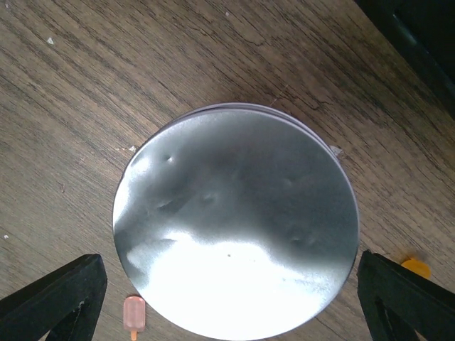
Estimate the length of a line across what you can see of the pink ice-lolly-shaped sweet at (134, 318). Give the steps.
True size ≈ 1.6 cm
Opposite edges: (123, 318), (145, 318)
Apparent size = 145 − 123 = 22 px
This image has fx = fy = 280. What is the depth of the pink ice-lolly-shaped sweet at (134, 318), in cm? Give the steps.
Depth = focal length × true size / apparent size = 280 × 1.6 / 22 = 20.4 cm
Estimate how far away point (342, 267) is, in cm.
8.9
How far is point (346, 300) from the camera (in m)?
0.191
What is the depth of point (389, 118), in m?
0.152
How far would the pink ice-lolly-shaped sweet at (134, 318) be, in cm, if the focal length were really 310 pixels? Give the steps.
Depth = focal length × true size / apparent size = 310 × 1.6 / 22 = 22.5 cm
